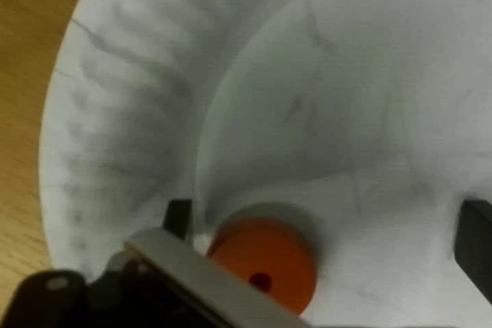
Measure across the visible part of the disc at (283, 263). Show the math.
Real size ≈ 3.4 cm
Edge pixels: (226, 226), (316, 285)
Apparent size = √((316 − 226)² + (285 − 226)²) = 108 px
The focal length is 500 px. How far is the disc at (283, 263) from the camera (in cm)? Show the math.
Depth = focal length × real size / apparent size = 500 × 3.4 / 108 = 15.7 cm
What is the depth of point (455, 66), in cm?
15.3
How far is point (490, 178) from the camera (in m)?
0.161
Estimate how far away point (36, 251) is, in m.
0.179
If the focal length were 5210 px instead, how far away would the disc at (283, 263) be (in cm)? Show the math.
Depth = focal length × real size / apparent size = 5210 × 3.4 / 108 = 164.0 cm
